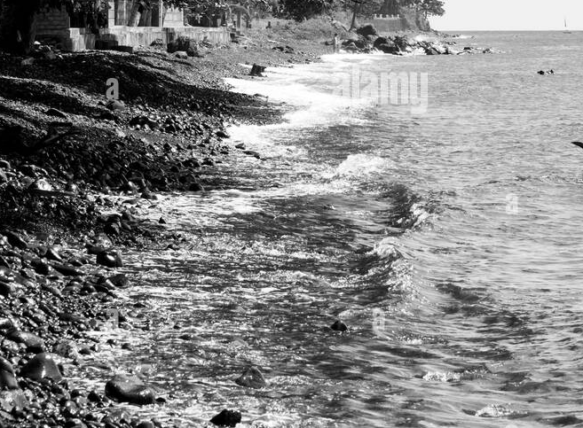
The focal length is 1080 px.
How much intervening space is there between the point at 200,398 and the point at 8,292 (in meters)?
2.72

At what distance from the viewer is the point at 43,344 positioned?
33.9 feet

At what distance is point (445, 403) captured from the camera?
1015cm

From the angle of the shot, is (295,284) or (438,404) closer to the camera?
(438,404)

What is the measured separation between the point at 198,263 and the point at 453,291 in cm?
353

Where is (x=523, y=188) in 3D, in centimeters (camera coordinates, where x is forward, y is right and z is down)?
(2606, 568, -62)

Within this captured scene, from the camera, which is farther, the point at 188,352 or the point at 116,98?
the point at 116,98

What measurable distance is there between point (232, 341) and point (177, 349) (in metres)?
0.71

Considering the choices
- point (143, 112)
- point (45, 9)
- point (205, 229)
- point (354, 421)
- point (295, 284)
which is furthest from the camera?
point (45, 9)

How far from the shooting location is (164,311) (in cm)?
1234

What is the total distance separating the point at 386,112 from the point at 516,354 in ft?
119

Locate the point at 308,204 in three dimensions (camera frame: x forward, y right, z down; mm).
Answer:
(20604, 324, -188)

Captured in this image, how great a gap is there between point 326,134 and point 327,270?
65.0 ft

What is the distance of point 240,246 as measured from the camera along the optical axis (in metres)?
16.1

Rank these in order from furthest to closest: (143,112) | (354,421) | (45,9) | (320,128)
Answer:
(45,9) > (320,128) > (143,112) > (354,421)

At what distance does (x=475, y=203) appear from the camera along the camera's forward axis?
76.8ft

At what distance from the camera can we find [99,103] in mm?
28710

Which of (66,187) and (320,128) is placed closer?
(66,187)

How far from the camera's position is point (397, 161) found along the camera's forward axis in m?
30.3

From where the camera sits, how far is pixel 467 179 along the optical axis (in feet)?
90.8

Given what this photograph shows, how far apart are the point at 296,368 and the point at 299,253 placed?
17.7 feet

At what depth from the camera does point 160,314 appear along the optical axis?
12209mm

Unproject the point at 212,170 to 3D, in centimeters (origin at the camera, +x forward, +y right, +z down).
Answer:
(2338, -169, -94)
